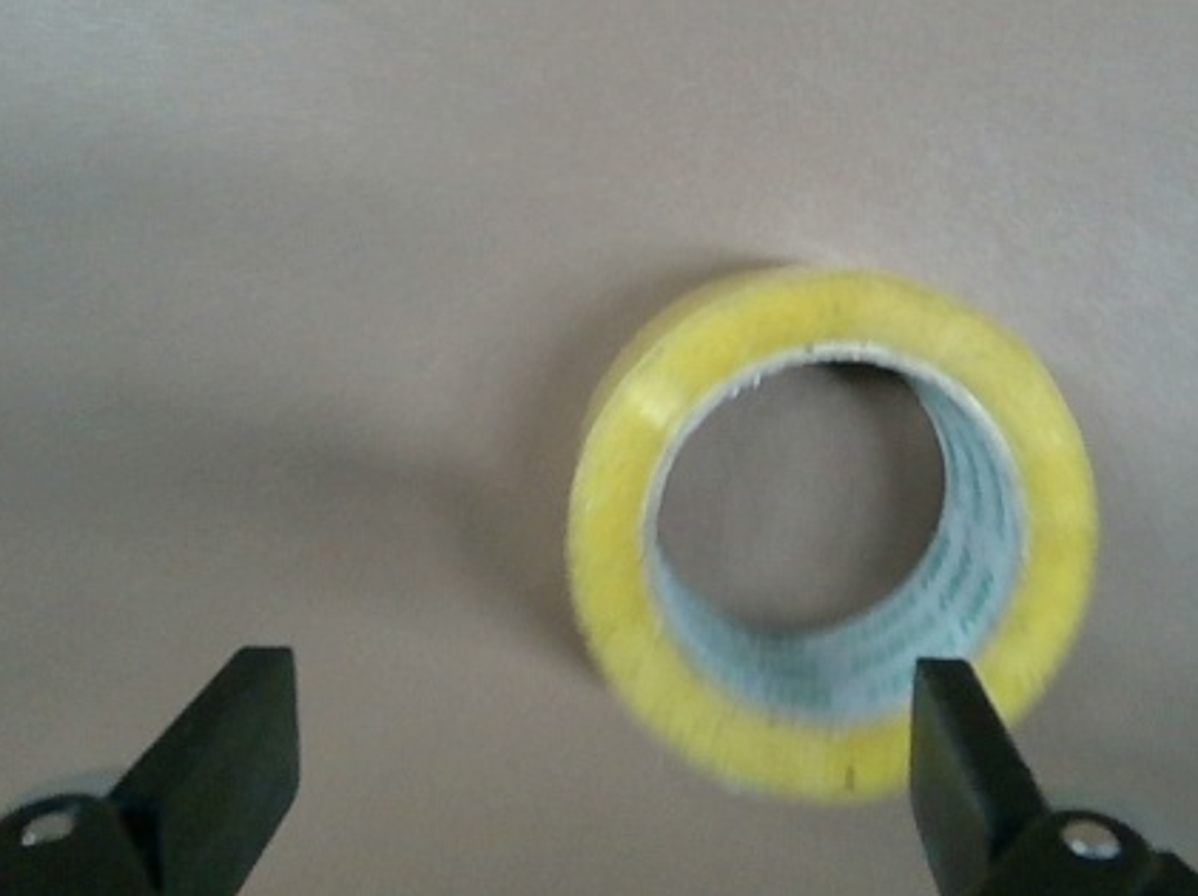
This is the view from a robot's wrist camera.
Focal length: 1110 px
How far does the tape located at (783, 712) lie from the point of view of this shot, in mm? Just the number.
=> 227
What's the minimum gripper opening that fits around the tape located at (783, 712), in mm? Just the number.
=> 105
